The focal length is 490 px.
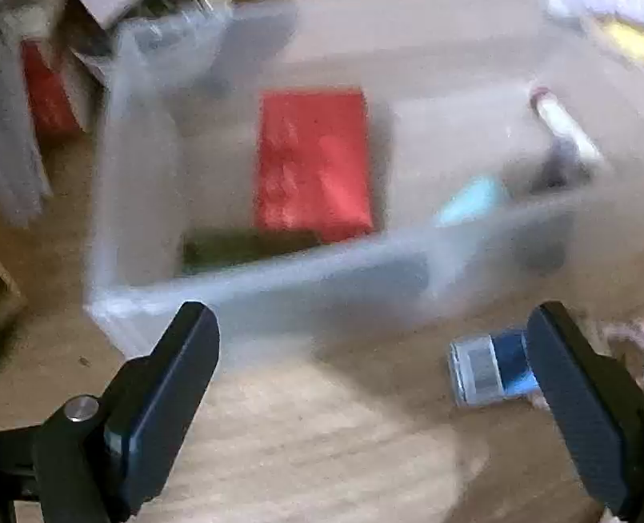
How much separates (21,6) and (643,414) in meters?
0.289

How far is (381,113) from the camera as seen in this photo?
285 millimetres

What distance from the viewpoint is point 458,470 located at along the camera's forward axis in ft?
0.564

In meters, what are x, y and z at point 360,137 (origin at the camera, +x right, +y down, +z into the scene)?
(0.019, -0.061, 0.237)

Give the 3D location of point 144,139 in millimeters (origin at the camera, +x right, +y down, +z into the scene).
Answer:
(-83, -53, 211)

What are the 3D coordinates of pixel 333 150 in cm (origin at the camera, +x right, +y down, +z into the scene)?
(0.5, -5.4, 23.4)

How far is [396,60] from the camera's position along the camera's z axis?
26.7 cm

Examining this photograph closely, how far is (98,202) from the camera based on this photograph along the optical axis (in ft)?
0.487

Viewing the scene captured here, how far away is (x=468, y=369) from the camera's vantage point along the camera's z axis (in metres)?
0.187

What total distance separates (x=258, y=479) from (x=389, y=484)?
0.159 ft

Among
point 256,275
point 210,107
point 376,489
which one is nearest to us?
point 256,275

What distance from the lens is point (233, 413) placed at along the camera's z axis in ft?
0.621

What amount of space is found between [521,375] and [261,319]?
102 mm

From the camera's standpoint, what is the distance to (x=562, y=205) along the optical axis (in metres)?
0.149

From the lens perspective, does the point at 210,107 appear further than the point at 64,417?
Yes

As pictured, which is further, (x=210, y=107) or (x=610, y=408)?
(x=210, y=107)

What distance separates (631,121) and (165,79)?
0.254 meters

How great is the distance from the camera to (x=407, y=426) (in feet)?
0.603

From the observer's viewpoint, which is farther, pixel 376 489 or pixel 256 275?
pixel 376 489

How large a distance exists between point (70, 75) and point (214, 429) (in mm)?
211

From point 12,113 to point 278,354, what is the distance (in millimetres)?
181

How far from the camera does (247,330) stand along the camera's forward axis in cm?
16.2

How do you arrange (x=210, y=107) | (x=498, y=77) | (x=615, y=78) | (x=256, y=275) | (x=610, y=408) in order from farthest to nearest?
1. (x=498, y=77)
2. (x=210, y=107)
3. (x=615, y=78)
4. (x=256, y=275)
5. (x=610, y=408)
